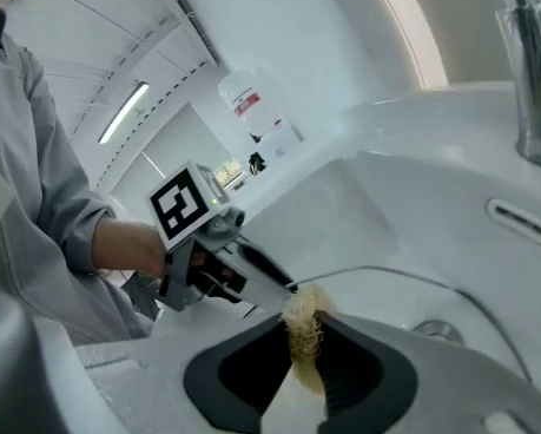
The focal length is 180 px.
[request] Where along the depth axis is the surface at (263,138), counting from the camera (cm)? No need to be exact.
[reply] Approximately 124 centimetres
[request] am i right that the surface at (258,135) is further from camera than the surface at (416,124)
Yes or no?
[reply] Yes
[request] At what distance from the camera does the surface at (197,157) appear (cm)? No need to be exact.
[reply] Approximately 382 centimetres
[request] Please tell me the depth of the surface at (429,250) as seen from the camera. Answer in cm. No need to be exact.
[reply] Approximately 16 centimetres
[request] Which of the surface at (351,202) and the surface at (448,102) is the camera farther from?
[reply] The surface at (351,202)
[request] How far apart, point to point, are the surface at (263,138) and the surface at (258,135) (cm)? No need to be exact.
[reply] Approximately 6 centimetres
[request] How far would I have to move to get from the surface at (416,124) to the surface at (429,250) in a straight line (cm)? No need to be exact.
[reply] Approximately 17 centimetres
